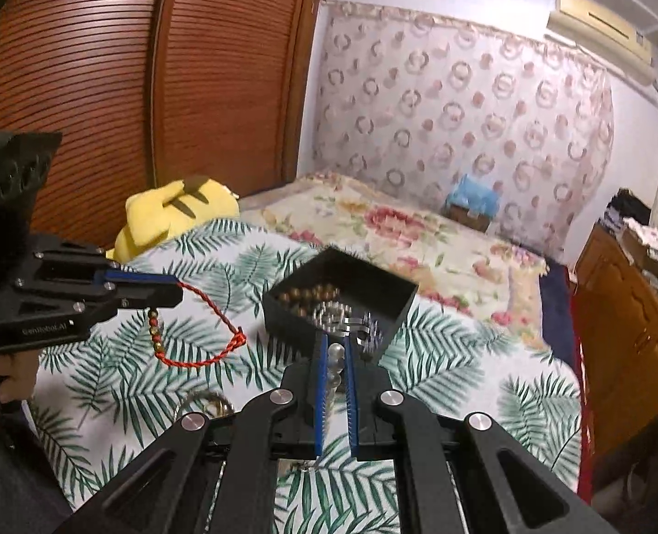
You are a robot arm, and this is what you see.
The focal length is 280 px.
| farther one between the surface at (538, 130) and the surface at (525, 426) | the surface at (538, 130) |
| range to the surface at (280, 285) | 30.1cm |
| camera proximity the surface at (162, 196) vs the surface at (503, 421) | the surface at (503, 421) |
| depth order the surface at (336, 206) vs the surface at (451, 88) - farther | the surface at (451, 88) |
